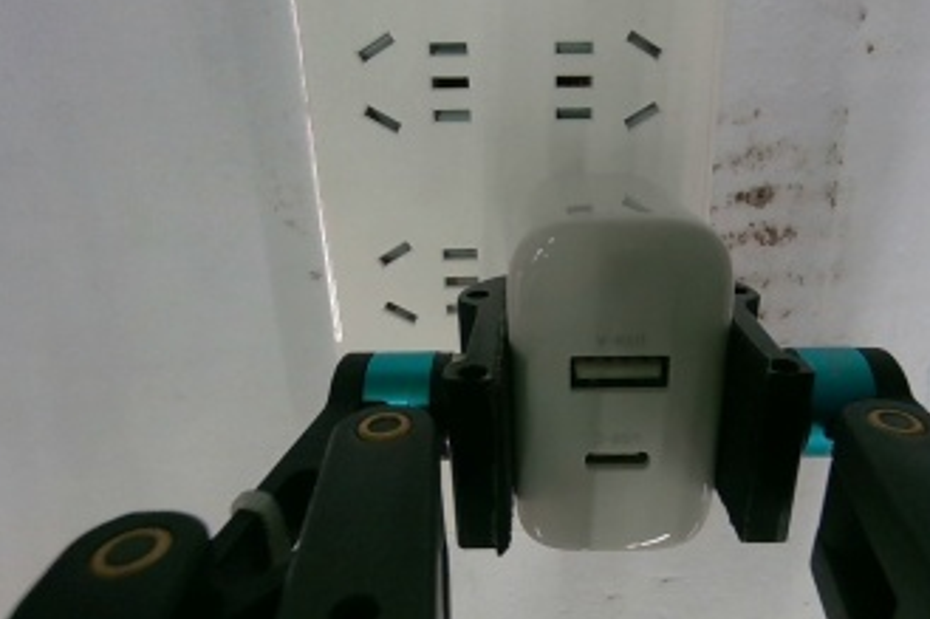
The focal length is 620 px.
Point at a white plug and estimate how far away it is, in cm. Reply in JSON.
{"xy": [620, 292], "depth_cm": 8.9}
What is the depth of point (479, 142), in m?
0.13
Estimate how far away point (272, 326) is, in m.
0.17
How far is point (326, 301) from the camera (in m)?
0.17
